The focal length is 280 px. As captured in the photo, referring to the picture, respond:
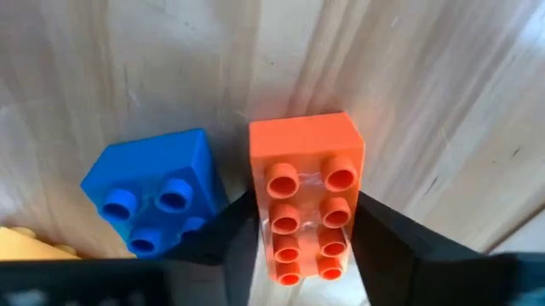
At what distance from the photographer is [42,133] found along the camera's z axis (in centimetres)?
8.3

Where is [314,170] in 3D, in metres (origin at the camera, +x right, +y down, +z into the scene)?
(0.011, 0.005, 0.079)

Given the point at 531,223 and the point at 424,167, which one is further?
the point at 531,223

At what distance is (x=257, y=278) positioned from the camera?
14.3 cm

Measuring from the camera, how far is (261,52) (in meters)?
0.077

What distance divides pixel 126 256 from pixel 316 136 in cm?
10.2

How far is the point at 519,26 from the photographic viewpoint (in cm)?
8.1

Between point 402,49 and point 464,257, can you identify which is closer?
point 464,257

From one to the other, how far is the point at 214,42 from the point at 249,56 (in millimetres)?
10

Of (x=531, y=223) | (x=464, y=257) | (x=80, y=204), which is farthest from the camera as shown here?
(x=531, y=223)

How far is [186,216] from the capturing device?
8.4 centimetres

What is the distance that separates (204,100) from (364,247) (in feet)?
0.218

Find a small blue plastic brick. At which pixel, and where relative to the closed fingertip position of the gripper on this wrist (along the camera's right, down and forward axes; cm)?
(153,200), offset (-4.6, -0.5, -3.0)

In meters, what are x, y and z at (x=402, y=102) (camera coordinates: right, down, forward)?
(0.042, -0.017, 0.092)

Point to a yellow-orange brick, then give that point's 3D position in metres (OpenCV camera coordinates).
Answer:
[25, 242], at (-0.096, 0.034, 0.104)

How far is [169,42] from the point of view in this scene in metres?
0.073

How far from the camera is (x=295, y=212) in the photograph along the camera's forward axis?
8.5 centimetres

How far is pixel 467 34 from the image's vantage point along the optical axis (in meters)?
0.081

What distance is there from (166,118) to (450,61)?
3.54 inches
